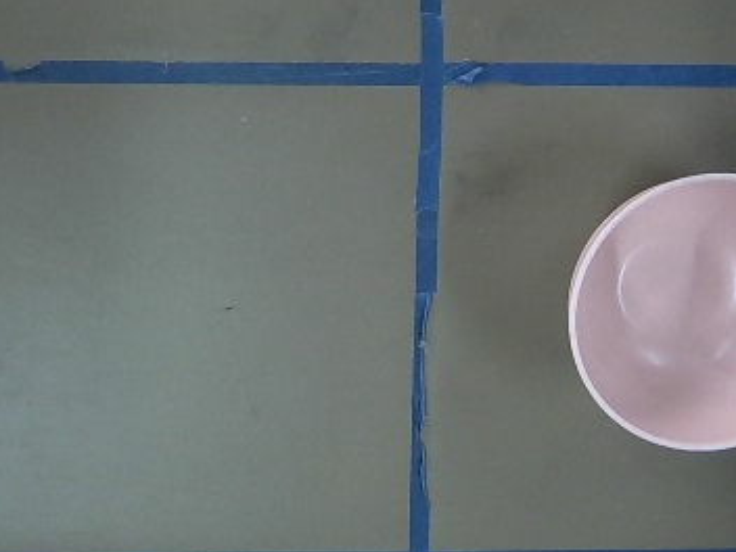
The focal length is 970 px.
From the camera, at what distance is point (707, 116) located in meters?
0.432

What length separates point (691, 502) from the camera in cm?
47.3

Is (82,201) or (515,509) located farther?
(515,509)

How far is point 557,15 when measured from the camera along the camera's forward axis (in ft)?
1.380

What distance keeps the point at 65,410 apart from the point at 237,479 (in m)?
0.086

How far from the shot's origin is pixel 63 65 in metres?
0.423

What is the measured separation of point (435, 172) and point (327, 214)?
5.3 centimetres

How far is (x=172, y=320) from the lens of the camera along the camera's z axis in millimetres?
449

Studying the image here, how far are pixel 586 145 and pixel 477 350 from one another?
0.107 meters

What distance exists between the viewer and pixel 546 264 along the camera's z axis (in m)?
0.446

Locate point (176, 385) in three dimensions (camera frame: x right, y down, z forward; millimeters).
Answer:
(-89, 51, 456)

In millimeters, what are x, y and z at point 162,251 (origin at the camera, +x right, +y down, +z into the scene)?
(-93, -11, 441)

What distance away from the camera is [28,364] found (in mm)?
452

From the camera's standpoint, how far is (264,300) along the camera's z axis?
1.467 ft

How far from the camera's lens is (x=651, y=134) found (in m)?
0.433

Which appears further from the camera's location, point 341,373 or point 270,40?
point 341,373

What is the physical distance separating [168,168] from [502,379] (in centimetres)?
18.2

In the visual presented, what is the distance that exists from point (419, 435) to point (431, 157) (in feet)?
0.434

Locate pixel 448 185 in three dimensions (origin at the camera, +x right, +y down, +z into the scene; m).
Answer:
(0.036, -0.041, 0.437)

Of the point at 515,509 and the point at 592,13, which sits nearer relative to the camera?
the point at 592,13

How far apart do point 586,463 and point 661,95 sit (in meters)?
0.178
